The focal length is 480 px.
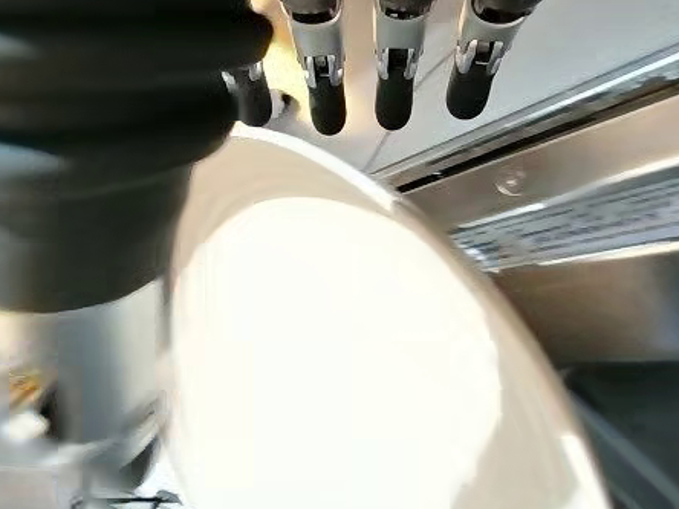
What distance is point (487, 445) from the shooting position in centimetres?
15.4

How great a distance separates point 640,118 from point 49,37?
0.635 feet

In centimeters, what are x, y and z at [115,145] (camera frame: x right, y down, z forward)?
(-2.8, -1.3, 5.9)

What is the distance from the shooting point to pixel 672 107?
174mm

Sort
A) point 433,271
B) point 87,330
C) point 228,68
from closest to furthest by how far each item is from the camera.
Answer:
point 228,68 → point 87,330 → point 433,271

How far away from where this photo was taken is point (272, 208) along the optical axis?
0.169 m

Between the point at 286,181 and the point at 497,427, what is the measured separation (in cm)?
10.1

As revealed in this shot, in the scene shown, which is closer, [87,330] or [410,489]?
[87,330]

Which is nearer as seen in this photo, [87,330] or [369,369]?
[87,330]

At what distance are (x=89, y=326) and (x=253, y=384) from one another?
0.117 meters

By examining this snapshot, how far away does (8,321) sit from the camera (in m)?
0.083

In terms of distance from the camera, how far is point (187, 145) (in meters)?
0.066

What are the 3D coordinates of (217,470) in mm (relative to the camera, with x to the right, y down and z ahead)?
(-55, 98, 222)

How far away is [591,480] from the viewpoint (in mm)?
110

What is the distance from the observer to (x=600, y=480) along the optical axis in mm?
110

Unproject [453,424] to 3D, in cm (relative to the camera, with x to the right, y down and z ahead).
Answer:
(3.7, 5.6, 16.1)

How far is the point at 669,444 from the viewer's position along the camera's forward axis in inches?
7.22

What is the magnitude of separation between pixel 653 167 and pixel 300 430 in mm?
166

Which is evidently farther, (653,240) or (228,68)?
(653,240)

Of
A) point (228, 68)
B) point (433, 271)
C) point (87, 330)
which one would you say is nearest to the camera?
point (228, 68)

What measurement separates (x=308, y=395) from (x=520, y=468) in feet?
0.259

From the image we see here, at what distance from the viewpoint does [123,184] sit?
63 millimetres

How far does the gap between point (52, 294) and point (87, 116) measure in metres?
0.037
